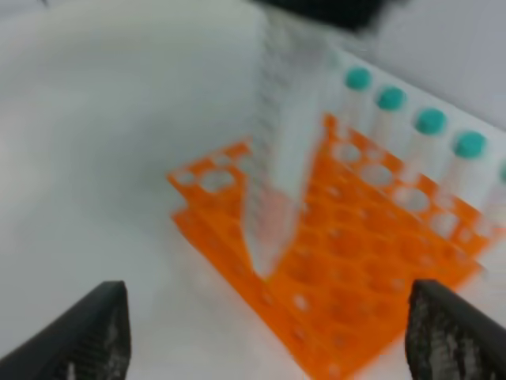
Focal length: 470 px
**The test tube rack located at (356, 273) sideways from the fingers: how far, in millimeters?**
right: 68

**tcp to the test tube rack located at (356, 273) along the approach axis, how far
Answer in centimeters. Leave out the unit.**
18.3

